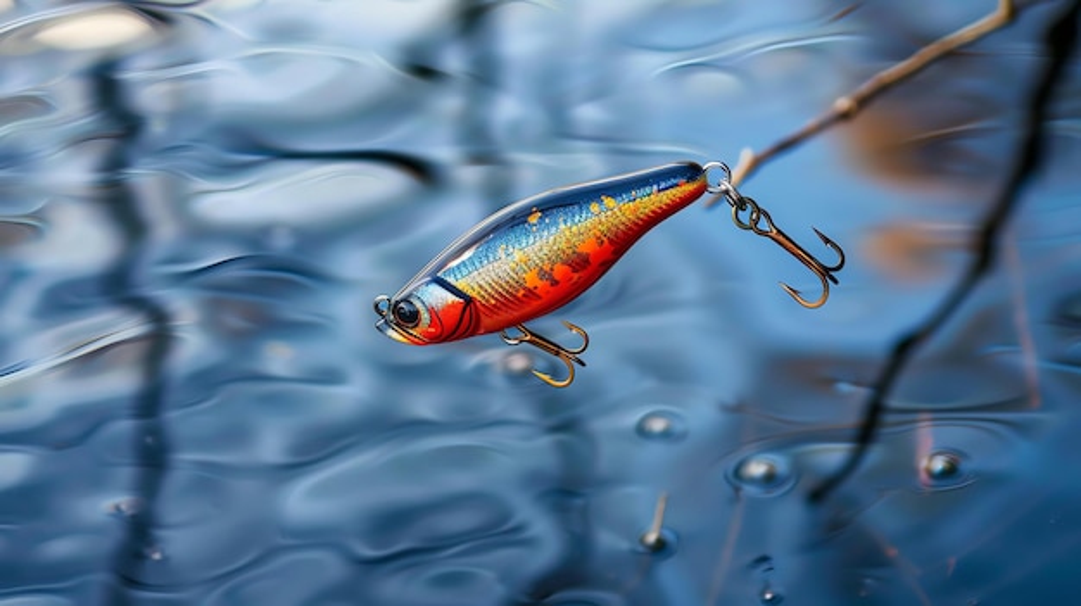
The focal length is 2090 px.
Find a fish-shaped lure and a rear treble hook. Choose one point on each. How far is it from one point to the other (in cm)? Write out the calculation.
Fish-shaped lure: at (555, 259), depth: about 40.9 cm
Rear treble hook: at (776, 235), depth: about 42.7 cm
Gap across the image: about 4.6 cm
Depth gap = 42.7 - 40.9 = 1.8 cm
Distance = sqrt(gap across the image^2 + depth gap^2) = sqrt(4.6^2 + 1.8^2) = 4.9 cm
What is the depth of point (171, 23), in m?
0.543
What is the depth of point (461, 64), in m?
0.531
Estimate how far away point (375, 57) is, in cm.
53.2
